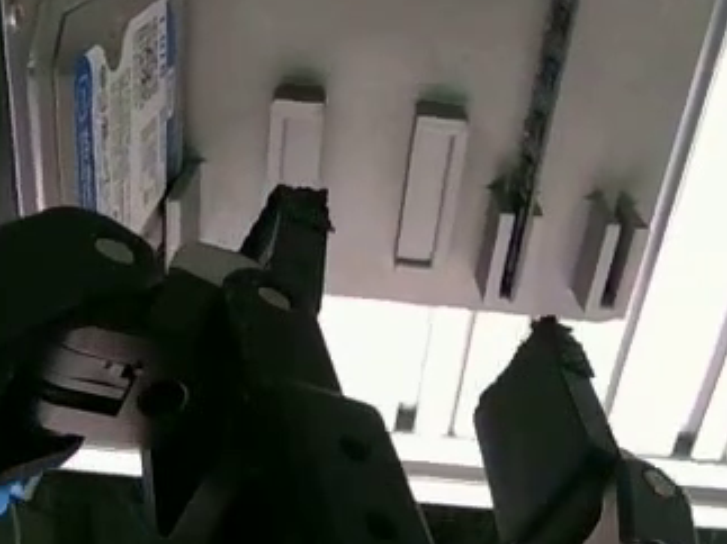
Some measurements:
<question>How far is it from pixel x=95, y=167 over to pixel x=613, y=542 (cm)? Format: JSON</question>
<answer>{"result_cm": 14}</answer>
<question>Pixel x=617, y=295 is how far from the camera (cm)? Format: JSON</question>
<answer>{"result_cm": 31}</answer>
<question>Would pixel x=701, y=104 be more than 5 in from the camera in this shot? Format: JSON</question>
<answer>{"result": true}</answer>
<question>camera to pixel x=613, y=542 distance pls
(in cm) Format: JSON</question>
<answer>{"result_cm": 11}</answer>
